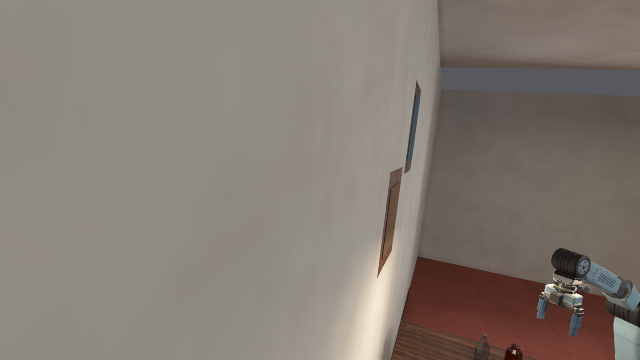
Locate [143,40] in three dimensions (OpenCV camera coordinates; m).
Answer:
(-0.110, -0.087, 0.198)

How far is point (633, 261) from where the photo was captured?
15.412 ft

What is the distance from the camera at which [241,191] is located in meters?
0.320

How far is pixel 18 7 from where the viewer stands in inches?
5.53

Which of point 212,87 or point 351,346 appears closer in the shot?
point 212,87

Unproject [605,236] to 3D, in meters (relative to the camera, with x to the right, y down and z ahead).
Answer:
(4.311, 0.853, 4.791)

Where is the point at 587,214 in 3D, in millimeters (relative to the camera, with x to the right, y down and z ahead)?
(4085, 527, 4847)

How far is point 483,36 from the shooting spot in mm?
2730

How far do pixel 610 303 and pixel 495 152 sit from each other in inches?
174.46

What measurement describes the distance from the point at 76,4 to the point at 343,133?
1.570ft

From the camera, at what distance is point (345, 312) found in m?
0.845

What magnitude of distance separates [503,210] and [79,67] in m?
6.019

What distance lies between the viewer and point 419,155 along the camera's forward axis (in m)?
2.637

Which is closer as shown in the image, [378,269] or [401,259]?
[378,269]

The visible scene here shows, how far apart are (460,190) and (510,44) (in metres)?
3.038

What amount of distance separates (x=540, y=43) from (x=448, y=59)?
929 millimetres

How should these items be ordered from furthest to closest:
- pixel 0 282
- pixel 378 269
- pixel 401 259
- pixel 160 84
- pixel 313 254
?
pixel 401 259, pixel 378 269, pixel 313 254, pixel 160 84, pixel 0 282

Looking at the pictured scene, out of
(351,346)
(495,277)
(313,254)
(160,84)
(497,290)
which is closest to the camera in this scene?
(160,84)

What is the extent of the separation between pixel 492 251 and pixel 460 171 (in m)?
1.451

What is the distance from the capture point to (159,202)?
227 millimetres

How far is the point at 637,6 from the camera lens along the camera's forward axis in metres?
1.964

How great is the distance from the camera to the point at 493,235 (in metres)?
5.344

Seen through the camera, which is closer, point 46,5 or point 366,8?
point 46,5
